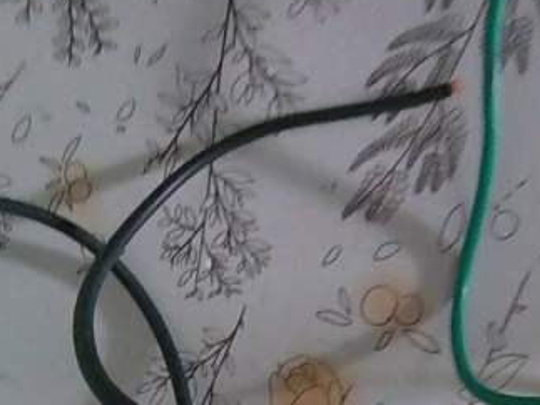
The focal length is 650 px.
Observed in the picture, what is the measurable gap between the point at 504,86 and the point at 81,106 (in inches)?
3.67

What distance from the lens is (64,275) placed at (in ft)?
0.496

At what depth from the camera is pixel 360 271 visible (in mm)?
140

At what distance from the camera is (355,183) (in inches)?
5.61

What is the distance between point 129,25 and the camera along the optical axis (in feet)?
0.508

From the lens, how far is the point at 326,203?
0.143m

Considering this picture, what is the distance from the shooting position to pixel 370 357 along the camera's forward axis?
0.138 m

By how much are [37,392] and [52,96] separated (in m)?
0.065

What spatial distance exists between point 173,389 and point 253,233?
0.126 ft

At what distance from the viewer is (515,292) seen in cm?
13.4

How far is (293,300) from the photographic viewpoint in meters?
0.142

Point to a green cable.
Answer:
(477, 203)

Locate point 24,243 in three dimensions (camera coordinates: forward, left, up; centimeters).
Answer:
(15.4, 5.3, -1.0)

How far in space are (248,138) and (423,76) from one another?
0.041m

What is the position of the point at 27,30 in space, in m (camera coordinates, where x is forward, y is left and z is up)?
(0.159, 0.053, 0.037)

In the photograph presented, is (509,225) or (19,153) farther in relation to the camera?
(19,153)
